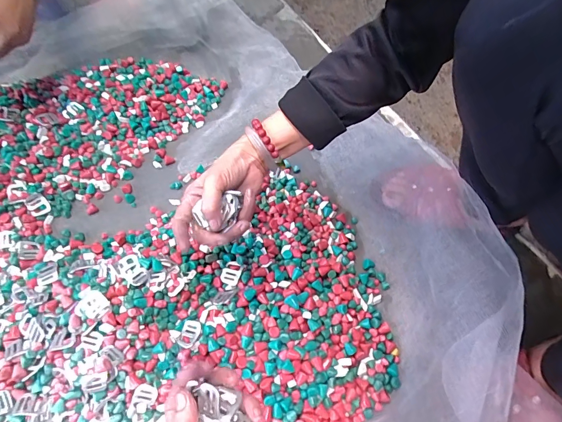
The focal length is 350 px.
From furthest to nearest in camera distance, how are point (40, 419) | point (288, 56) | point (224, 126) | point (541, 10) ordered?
point (288, 56) > point (224, 126) > point (40, 419) > point (541, 10)

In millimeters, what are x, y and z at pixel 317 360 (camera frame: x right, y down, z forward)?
(45, 183, 435)

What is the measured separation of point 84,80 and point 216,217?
1.421 ft

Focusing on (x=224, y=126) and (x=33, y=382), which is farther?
(x=224, y=126)

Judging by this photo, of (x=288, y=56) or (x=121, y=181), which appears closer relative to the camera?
(x=121, y=181)

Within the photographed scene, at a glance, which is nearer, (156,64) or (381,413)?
(381,413)

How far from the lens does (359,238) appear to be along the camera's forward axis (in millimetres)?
523

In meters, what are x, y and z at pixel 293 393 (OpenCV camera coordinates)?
(0.015, 0.221, 0.430)

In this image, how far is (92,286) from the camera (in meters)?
0.451

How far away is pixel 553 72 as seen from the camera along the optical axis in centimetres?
20.0

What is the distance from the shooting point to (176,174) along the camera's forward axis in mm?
566

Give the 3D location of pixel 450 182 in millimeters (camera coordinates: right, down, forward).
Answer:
(247, -42, 516)

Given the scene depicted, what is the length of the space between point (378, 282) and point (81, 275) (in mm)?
402

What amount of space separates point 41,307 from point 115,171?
22.0cm

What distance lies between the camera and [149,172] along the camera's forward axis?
57.0 cm

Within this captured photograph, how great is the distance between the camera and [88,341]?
420mm

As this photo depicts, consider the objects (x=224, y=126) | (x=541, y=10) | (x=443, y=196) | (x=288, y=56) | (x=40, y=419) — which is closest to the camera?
(x=541, y=10)

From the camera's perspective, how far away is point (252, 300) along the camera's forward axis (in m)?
0.457

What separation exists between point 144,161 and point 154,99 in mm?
110

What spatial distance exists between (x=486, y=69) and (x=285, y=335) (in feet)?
1.144

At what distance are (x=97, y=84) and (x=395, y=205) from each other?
1.762 ft

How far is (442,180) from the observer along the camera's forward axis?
1.709 feet

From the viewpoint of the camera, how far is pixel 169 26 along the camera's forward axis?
634 millimetres
